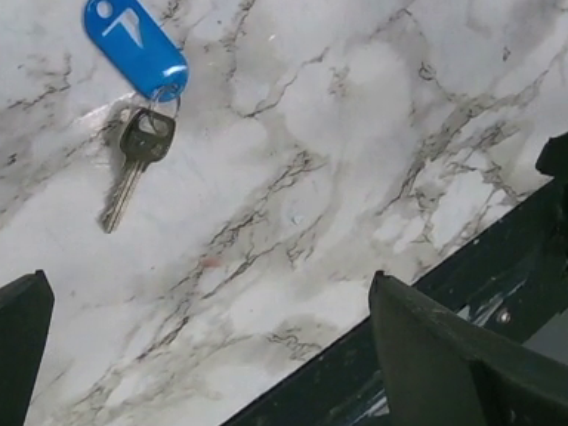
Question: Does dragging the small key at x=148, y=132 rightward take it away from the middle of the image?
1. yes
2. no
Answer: 2

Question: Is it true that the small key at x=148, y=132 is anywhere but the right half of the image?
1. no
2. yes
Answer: 2

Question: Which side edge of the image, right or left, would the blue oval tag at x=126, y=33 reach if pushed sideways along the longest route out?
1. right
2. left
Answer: 1

